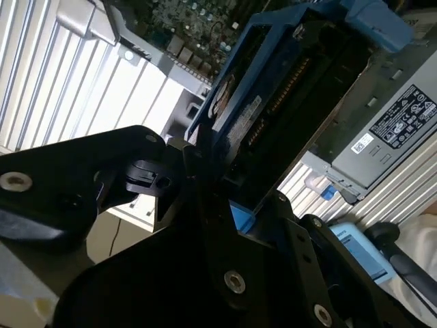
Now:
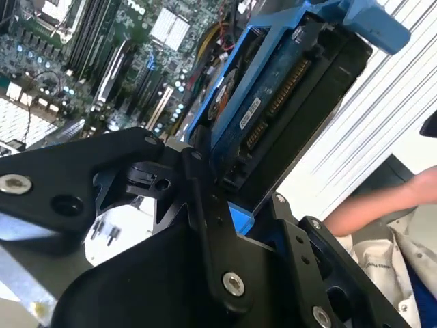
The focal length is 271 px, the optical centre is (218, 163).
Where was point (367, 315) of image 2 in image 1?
on the gripper
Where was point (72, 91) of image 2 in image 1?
[229, 47]
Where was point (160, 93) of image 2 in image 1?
hidden
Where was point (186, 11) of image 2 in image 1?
out of view
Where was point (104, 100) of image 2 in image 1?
hidden
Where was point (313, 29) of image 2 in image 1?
on the gripper
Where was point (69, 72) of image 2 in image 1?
[236, 24]
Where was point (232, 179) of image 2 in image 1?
moved
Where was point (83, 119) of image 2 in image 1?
hidden
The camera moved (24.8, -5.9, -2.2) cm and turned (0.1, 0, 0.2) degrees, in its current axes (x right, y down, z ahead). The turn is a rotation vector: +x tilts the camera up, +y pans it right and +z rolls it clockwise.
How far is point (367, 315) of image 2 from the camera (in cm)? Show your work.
In image 1: it moves with the camera, so can't triangulate
Estimated depth ≈ 8.2 cm
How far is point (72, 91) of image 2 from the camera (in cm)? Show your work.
In image 1: (229, 47)
Lens distortion: small
With the camera's turn undone = (229, 47) rotated by (-0.1, 0, -0.2) degrees = (229, 48)
Shift in x = 229 - 72 = 157 px
Pixels from centre = 229 - 218 = 11 px
Depth = (focal length × move right - pixels from centre × move ahead) / shift = (271 × 24.8 - 11 × (-2.2)) / 157 = (6720.8 - (-24.2)) / 157 = 6745 / 157 = 43.0 cm
